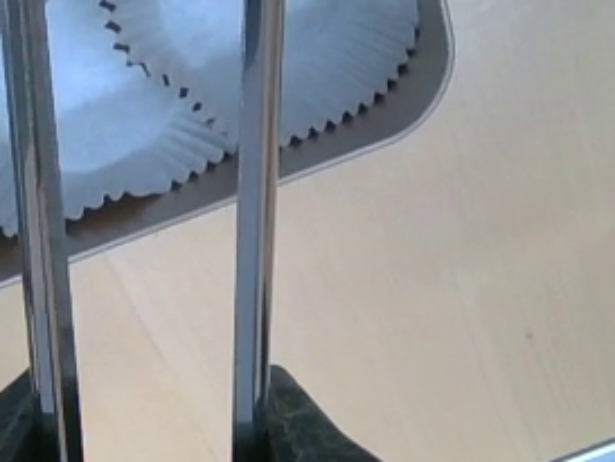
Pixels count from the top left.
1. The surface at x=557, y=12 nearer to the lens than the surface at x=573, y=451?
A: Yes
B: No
A
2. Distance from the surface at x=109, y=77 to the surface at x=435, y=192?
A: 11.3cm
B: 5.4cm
A
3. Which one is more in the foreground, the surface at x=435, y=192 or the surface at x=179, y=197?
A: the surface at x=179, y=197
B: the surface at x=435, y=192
A
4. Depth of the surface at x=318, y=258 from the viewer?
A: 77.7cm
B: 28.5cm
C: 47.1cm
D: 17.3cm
B
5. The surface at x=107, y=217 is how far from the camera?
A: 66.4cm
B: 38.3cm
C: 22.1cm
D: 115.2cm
C
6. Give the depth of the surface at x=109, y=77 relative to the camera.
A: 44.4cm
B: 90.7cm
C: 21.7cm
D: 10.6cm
C
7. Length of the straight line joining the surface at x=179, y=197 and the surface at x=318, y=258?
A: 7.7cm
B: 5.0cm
A
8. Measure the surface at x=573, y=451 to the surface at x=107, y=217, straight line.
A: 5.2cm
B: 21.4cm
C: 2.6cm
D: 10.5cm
B
